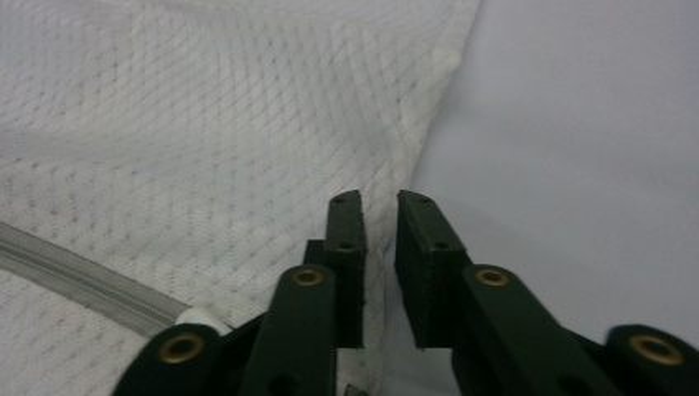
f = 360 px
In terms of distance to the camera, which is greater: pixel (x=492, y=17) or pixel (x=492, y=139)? pixel (x=492, y=17)
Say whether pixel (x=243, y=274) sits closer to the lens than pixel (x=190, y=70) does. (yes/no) yes
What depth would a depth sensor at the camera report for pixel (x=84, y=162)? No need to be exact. 105mm
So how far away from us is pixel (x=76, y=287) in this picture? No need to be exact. 94mm
